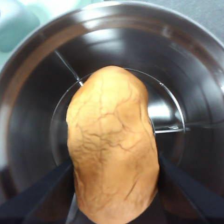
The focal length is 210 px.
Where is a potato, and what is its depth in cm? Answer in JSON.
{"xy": [111, 154], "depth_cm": 9.8}
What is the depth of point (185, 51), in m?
0.13
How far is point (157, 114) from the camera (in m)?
0.18
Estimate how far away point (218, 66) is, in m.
0.12
